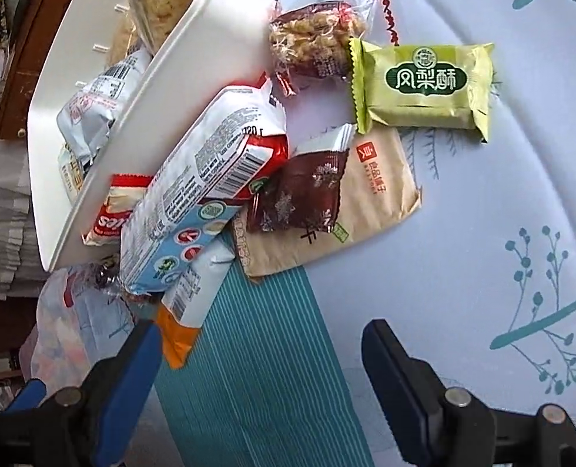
Prompt: Quick one: depth of pixel x=250, y=5 (mm)?
Response: 161 millimetres

Prompt: Quick one: depth of pixel x=62, y=335 (mm)?
Response: 792 millimetres

Prompt: Quick one: depth of pixel x=412, y=156 (mm)?
Response: 168 millimetres

Prompt: Quick one: depth of pixel x=525, y=222 (mm)?
Response: 135 millimetres

